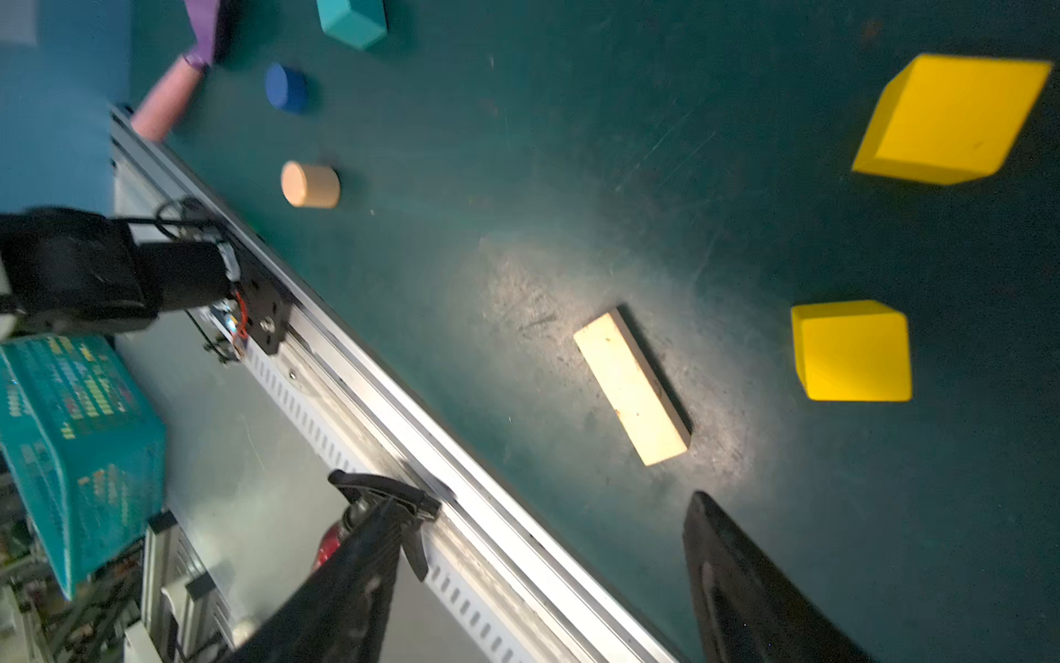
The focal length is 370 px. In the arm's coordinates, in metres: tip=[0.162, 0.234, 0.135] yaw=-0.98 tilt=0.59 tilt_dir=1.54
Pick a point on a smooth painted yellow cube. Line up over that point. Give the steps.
Smooth painted yellow cube: at (955, 104)
Spot straight below the gripper: (632, 381)
Gap right in the image: about 0.101 m
Gap up in the image: about 0.104 m
Image right, in the arm's axes = (cos(yaw), sin(yaw)) = (cos(-0.98), sin(-0.98)) = (0.557, -0.830)
Image up, in the arm's axes = (-sin(yaw), cos(yaw)) = (0.830, 0.557)
Move = gap right * image right + gap up * image up = 0.101 * (0.557, -0.830) + 0.104 * (0.830, 0.557) = (0.143, -0.026) m
Goal = tip + move = (0.162, 0.234) + (0.143, -0.026) = (0.305, 0.208) m
Distance to move = sqrt(0.143^2 + (-0.026)^2) = 0.145 m
Lined up already (within 0.02 m)? 0.145 >= 0.02, so no
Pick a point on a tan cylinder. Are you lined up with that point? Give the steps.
Tan cylinder: at (307, 180)
Spot straight below the gripper: (632, 381)
Gap right in the image: about -0.237 m
Gap up in the image: about 0.110 m
Image right, in the arm's axes = (cos(yaw), sin(yaw)) = (cos(-0.98), sin(-0.98)) = (0.557, -0.830)
Image up, in the arm's axes = (-sin(yaw), cos(yaw)) = (0.830, 0.557)
Move = gap right * image right + gap up * image up = -0.237 * (0.557, -0.830) + 0.110 * (0.830, 0.557) = (-0.041, 0.258) m
Goal = tip + move = (0.162, 0.234) + (-0.041, 0.258) = (0.121, 0.492) m
Distance to move = sqrt((-0.041)^2 + 0.258^2) = 0.261 m
Lined up (within 0.02 m)? 0.261 >= 0.02, so no
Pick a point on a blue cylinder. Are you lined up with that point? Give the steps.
Blue cylinder: at (285, 81)
Spot straight below the gripper: (632, 381)
Gap right in the image: about -0.272 m
Gap up in the image: about 0.184 m
Image right, in the arm's axes = (cos(yaw), sin(yaw)) = (cos(-0.98), sin(-0.98)) = (0.557, -0.830)
Image up, in the arm's axes = (-sin(yaw), cos(yaw)) = (0.830, 0.557)
Move = gap right * image right + gap up * image up = -0.272 * (0.557, -0.830) + 0.184 * (0.830, 0.557) = (0.001, 0.328) m
Goal = tip + move = (0.162, 0.234) + (0.001, 0.328) = (0.163, 0.562) m
Distance to move = sqrt(0.001^2 + 0.328^2) = 0.328 m
Lined up (within 0.02 m)? 0.328 >= 0.02, so no
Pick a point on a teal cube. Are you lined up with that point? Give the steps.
Teal cube: at (355, 24)
Spot straight below the gripper: (632, 381)
Gap right in the image: about -0.182 m
Gap up in the image: about 0.198 m
Image right, in the arm's axes = (cos(yaw), sin(yaw)) = (cos(-0.98), sin(-0.98)) = (0.557, -0.830)
Image up, in the arm's axes = (-sin(yaw), cos(yaw)) = (0.830, 0.557)
Move = gap right * image right + gap up * image up = -0.182 * (0.557, -0.830) + 0.198 * (0.830, 0.557) = (0.063, 0.261) m
Goal = tip + move = (0.162, 0.234) + (0.063, 0.261) = (0.225, 0.495) m
Distance to move = sqrt(0.063^2 + 0.261^2) = 0.268 m
Lined up (within 0.02 m)? 0.268 >= 0.02, so no
